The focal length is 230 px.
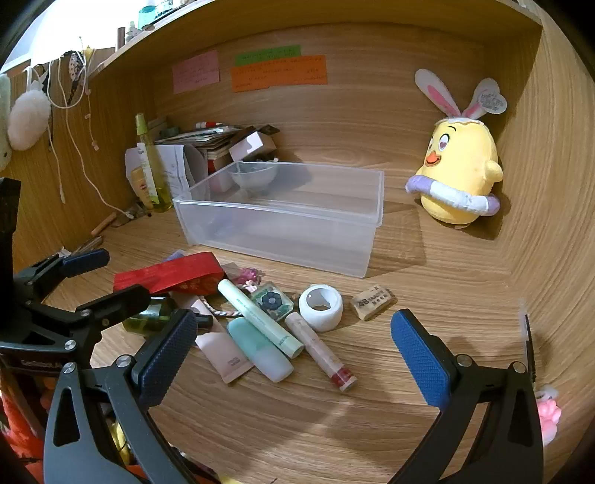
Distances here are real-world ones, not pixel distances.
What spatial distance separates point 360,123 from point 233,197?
0.922ft

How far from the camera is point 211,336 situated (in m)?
0.185

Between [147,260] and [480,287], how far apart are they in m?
0.461

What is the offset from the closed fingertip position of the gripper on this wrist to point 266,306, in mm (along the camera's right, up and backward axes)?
(-25, -18, -76)

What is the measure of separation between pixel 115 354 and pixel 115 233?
0.323 meters

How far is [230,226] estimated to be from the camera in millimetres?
270

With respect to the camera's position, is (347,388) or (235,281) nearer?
(347,388)

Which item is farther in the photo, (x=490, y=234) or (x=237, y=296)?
(x=490, y=234)

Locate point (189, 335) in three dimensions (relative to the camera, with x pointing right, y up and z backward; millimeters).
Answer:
(-48, -41, -95)

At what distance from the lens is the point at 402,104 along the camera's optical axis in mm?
333

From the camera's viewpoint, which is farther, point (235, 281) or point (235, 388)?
point (235, 281)

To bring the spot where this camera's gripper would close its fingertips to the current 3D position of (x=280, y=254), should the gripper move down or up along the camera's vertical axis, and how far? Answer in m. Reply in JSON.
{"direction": "up", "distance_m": 0.028}

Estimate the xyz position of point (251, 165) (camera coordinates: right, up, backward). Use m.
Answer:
(-0.074, 0.145, -0.383)

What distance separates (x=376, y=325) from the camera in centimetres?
19.6

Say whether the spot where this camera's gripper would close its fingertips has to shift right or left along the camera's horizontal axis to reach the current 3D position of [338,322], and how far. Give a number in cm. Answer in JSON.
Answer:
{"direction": "right", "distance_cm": 4.0}

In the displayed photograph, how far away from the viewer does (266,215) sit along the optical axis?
0.782 ft

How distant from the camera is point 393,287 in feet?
0.755

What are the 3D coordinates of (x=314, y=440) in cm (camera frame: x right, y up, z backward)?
(1.5, -13.5, -11.7)

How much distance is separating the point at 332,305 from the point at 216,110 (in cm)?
49.3

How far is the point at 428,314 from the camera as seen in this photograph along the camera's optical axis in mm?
195

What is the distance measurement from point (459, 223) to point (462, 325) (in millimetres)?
177

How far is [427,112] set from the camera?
0.323 meters

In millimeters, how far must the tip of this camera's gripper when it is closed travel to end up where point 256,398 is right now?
86

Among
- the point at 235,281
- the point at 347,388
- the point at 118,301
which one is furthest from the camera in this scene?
the point at 235,281

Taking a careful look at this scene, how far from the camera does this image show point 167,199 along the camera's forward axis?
1.436 ft

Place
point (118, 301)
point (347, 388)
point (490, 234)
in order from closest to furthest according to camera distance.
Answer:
point (118, 301) < point (347, 388) < point (490, 234)

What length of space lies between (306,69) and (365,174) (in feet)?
0.816
